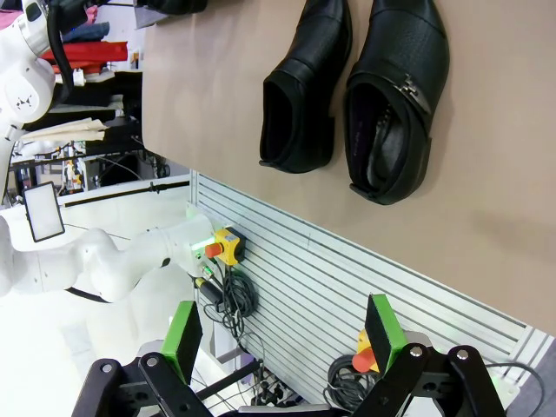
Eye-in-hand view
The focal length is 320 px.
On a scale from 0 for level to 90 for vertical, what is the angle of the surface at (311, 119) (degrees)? around 83°
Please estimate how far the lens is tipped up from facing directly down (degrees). around 48°
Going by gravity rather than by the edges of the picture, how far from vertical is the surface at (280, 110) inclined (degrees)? around 50°
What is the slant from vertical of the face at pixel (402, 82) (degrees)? around 38°
